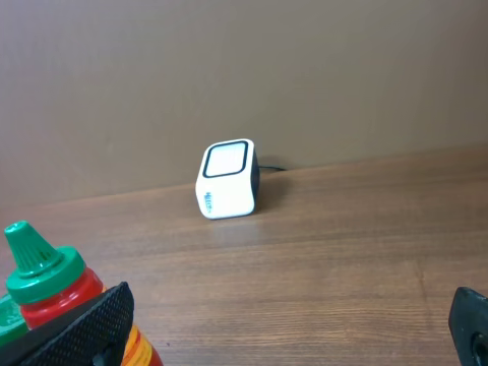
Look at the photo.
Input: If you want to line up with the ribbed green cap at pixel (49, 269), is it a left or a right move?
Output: Left.
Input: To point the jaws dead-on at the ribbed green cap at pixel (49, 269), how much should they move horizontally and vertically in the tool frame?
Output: Left: 5.5 inches and down: 2.1 inches.
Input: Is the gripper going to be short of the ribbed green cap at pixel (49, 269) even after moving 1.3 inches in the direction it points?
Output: Yep.
